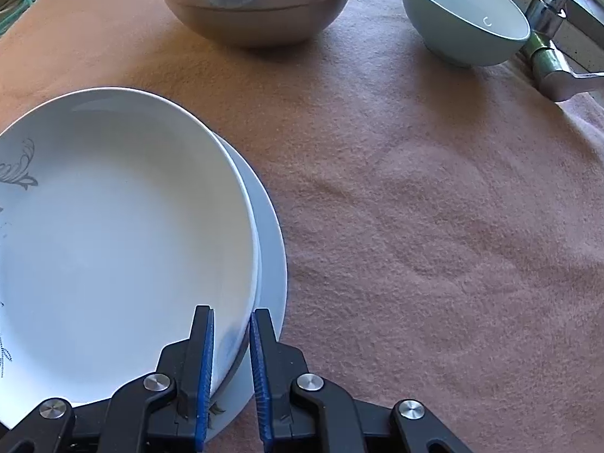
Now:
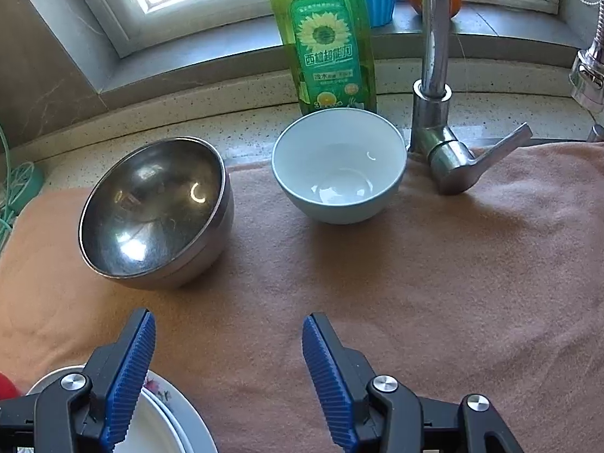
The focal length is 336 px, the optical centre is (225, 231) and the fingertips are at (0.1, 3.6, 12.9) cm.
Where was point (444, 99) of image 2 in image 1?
[560, 15]
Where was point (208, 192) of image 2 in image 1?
out of view
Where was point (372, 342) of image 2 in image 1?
[473, 185]
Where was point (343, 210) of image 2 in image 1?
[471, 32]
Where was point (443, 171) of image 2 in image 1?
[545, 71]
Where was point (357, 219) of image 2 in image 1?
[471, 61]
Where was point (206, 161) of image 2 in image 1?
out of view
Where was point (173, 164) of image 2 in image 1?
out of view
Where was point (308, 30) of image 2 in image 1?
out of view
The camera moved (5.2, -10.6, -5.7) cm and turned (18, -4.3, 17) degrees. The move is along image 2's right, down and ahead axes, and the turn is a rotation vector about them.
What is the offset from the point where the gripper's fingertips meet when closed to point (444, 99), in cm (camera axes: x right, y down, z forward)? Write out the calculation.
Same point in image 1: (560, 15)
Lens distortion: too large to triangulate
Estimated depth ≈ 22.7 cm
Right of the camera ≈ 18.7 cm
Down from the camera ≈ -11.4 cm
Offset = (right, down, depth) − fingertips = (18.7, -11.4, 22.7) − (0.1, 3.6, 12.9) = (18.6, -15.0, 9.8) cm
Between the fingers? no
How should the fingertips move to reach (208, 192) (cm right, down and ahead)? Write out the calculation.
Same point in image 1: out of view, so can't triangulate
Estimated depth ≈ 28.3 cm
Right of the camera = (x − centre x) × depth / focal length = (208 − 225) × 28.3 / 336 = -1.4 cm
Down from the camera = (y − centre y) × depth / focal length = (192 − 231) × 28.3 / 336 = -3.3 cm
Offset = (right, down, depth) − fingertips = (-1.4, -3.3, 28.3) − (0.1, 3.6, 12.9) = (-1.5, -6.9, 15.4) cm
Between the fingers? no
